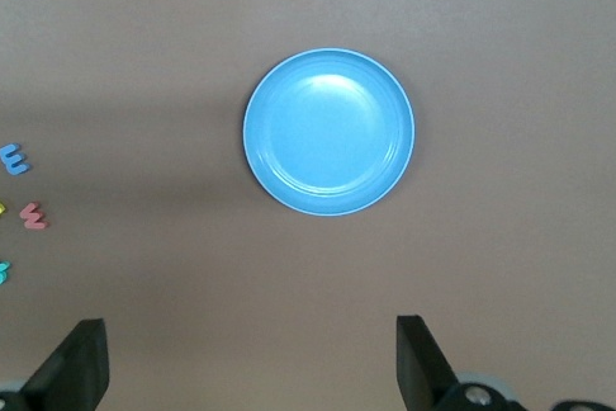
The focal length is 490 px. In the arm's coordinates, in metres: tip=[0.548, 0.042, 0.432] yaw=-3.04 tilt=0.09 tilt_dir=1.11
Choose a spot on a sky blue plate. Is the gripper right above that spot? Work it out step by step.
Sky blue plate: at (328, 124)
Spot straight below the gripper: (290, 125)
Offset right in the picture: about 0.045 m
Offset up in the picture: about -0.001 m
Picture right, in the arm's axes = (cos(yaw), sin(yaw)) = (cos(-3.04), sin(-3.04)) = (-0.995, -0.101)
Picture up, in the arm's axes = (-sin(yaw), cos(yaw)) = (0.101, -0.995)
Move = offset right * picture right + offset up * picture up = 0.045 * (-0.995, -0.101) + (-0.001) * (0.101, -0.995) = (-0.045, -0.004) m
Goal = tip + move = (0.548, 0.042) + (-0.045, -0.004) = (0.503, 0.038) m
Length of the move = sqrt((-0.045)^2 + (-0.004)^2) = 0.045 m
Lined up (within 0.02 m)? 0.045 >= 0.02, so no
